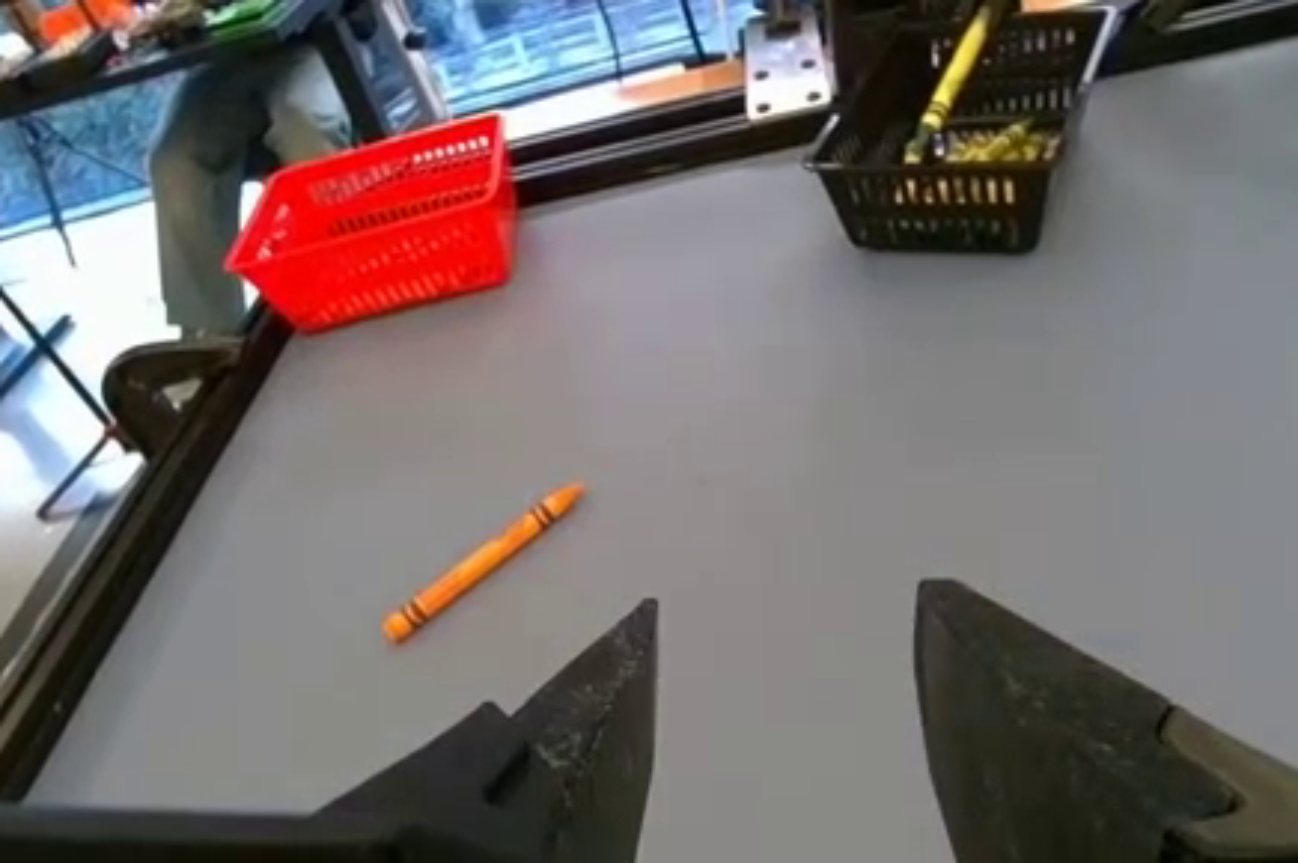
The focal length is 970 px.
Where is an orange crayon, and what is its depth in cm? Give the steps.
Pixel: (483, 563)
Endpoints: (384, 637), (581, 487)
Span in pixels = √((581 - 384)² + (637 - 487)²) = 248 px
True span ≈ 9.2 cm
Depth = focal length × true span / span in pixels = 970 × 9.2 / 248 = 36.0 cm
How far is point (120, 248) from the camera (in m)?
3.182
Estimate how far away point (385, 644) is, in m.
0.350
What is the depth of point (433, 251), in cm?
51.3
